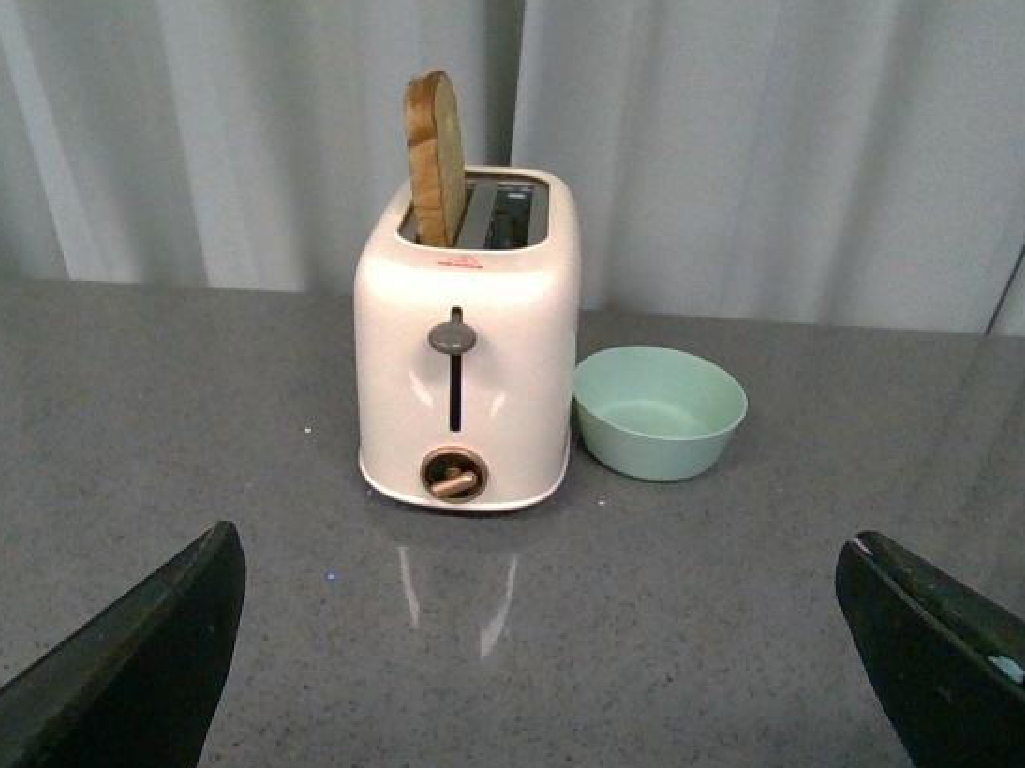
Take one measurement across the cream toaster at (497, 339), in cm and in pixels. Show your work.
Real span ≈ 12.2 cm
Edges: (355, 339), (576, 339)
Span in the image = 576 - 355 = 221 px
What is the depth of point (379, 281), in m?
0.39
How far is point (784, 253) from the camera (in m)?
0.70
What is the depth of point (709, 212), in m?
0.68
